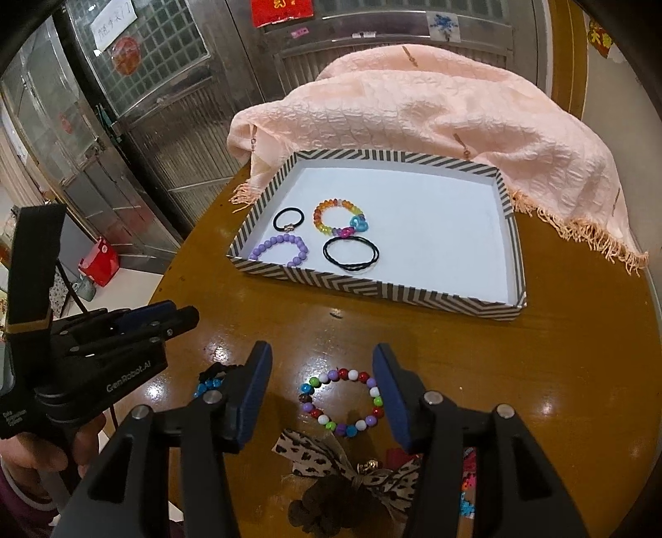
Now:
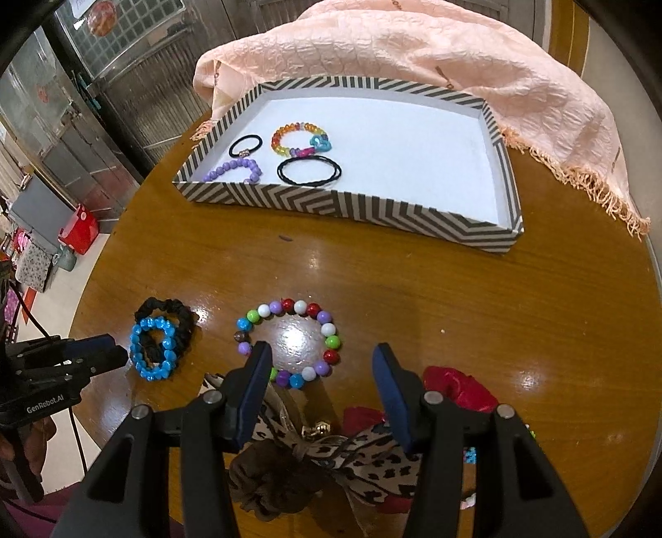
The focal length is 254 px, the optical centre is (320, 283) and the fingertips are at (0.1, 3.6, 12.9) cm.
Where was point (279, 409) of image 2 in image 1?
[339, 452]
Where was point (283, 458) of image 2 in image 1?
[344, 488]
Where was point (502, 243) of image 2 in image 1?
[510, 314]
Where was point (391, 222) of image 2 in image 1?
[422, 303]
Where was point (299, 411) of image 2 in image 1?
[353, 453]
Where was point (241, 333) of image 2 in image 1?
[304, 395]
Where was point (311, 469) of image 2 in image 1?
[364, 495]
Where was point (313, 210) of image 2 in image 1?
[358, 292]
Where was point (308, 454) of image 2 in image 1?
[363, 484]
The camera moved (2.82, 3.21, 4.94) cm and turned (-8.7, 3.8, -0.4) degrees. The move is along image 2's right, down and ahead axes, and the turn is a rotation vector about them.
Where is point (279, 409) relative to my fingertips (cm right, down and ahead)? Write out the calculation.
In image 1: (339, 452)
Lens distortion: too large to triangulate
Estimated depth: about 13.8 cm
Right of the camera: about -2.4 cm
Down from the camera: about 7.6 cm
Offset = (right, down, depth) - fingertips = (-2.4, 7.6, 13.8) - (0.1, 3.6, 12.9) = (-2.5, 4.0, 0.9) cm
Would closing now pinch that exact spot? no
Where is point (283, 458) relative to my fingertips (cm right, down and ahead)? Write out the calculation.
In image 1: (344, 488)
Lens distortion: too large to triangulate
Estimated depth: about 11.6 cm
Right of the camera: about -2.1 cm
Down from the camera: about 9.8 cm
Offset = (right, down, depth) - fingertips = (-2.1, 9.8, 11.6) - (0.1, 3.6, 12.9) = (-2.2, 6.2, -1.3) cm
Would closing now pinch that exact spot? no
